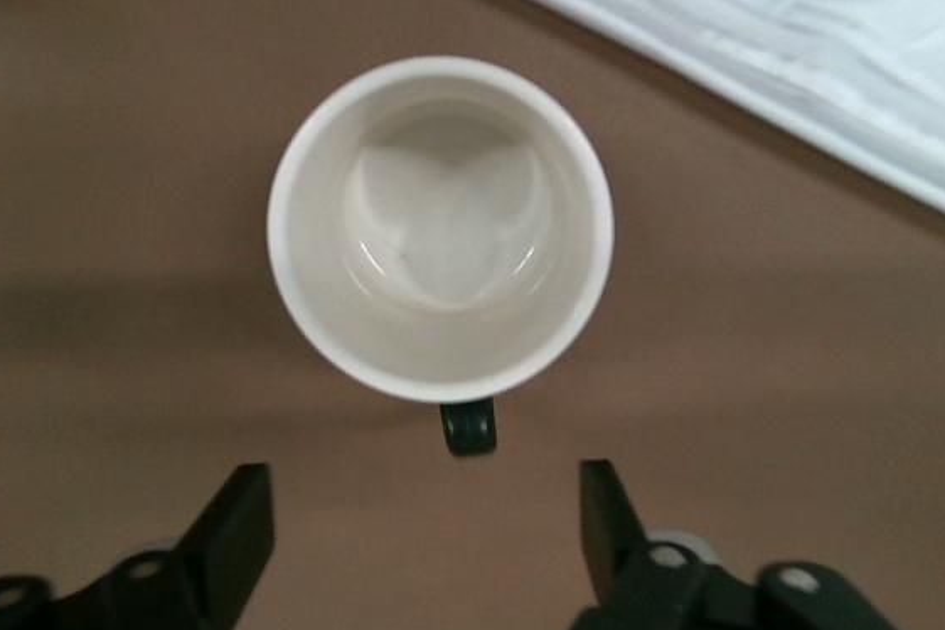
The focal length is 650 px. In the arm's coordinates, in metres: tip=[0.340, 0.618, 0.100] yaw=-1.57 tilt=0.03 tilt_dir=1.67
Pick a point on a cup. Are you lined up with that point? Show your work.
Cup: at (442, 206)
Where the gripper would land: (448, 366)
Error right in the image ≈ 0.000 m
Error up in the image ≈ 0.064 m
Image right, in the arm's axes = (cos(yaw), sin(yaw)) = (cos(-1.57), sin(-1.57)) = (0.001, -1.000)
Image up, in the arm's axes = (-sin(yaw), cos(yaw)) = (1.000, 0.001)
Move = error right · image right + error up · image up = 0.000 · (0.001, -1.000) + 0.064 · (1.000, 0.001) = (0.064, 0.000) m
New position = tip + move = (0.340, 0.618) + (0.064, 0.000) = (0.404, 0.618) m
Distance to move = √(0.064² + 0.000²) = 0.064 m
Lined up (within 0.02 m)? 0.064 ≥ 0.02, so no
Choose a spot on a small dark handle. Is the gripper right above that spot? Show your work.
Small dark handle: at (469, 421)
Where the gripper would land: (448, 366)
Error right in the image ≈ 0.009 m
Error up in the image ≈ -0.016 m
Image right, in the arm's axes = (cos(yaw), sin(yaw)) = (cos(-1.57), sin(-1.57)) = (0.001, -1.000)
Image up, in the arm's axes = (-sin(yaw), cos(yaw)) = (1.000, 0.001)
Move = error right · image right + error up · image up = 0.009 · (0.001, -1.000) + (-0.016) · (1.000, 0.001) = (-0.016, -0.009) m
New position = tip + move = (0.340, 0.618) + (-0.016, -0.009) = (0.324, 0.609) m
Distance to move = √((-0.016)² + (-0.009)²) = 0.018 m
Lined up (within 0.02 m)? 0.018 < 0.02, so yes
